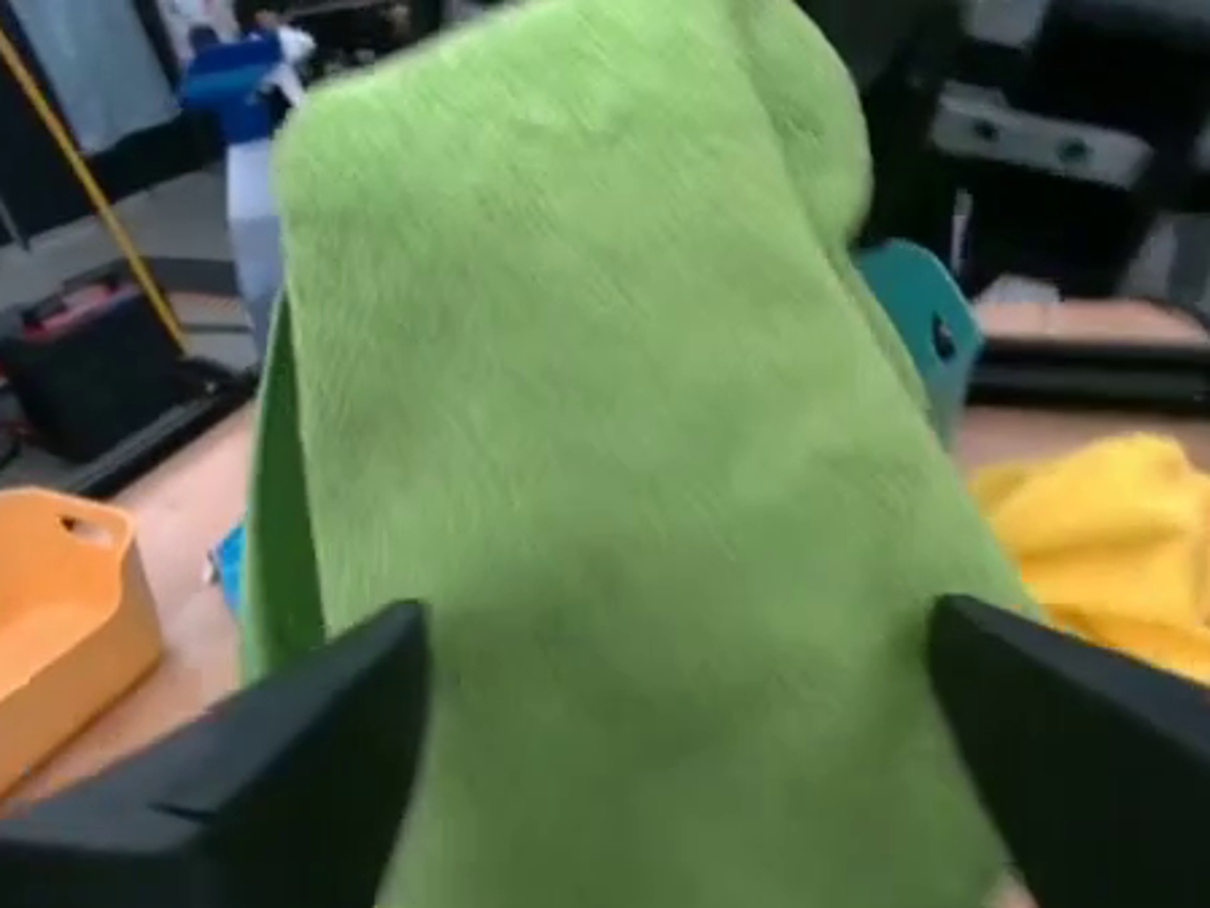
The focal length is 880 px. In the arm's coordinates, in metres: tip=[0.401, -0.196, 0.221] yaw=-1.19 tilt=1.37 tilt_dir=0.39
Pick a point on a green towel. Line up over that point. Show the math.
Green towel: pixel (594, 386)
Where the gripper would land: (678, 647)
Error right in the picture: about -0.009 m
Error up in the picture: about 0.020 m
Picture right, in the arm's axes = (cos(yaw), sin(yaw)) = (cos(-1.19), sin(-1.19)) = (0.372, -0.928)
Picture up, in the arm's axes = (-sin(yaw), cos(yaw)) = (0.928, 0.372)
Move = error right * picture right + error up * picture up = -0.009 * (0.372, -0.928) + 0.020 * (0.928, 0.372) = (0.015, 0.016) m
Goal = tip + move = (0.401, -0.196) + (0.015, 0.016) = (0.416, -0.180) m
Length of the move = sqrt(0.015^2 + 0.016^2) = 0.022 m
Lined up before the move (within 0.02 m)? 0.022 >= 0.02, so no
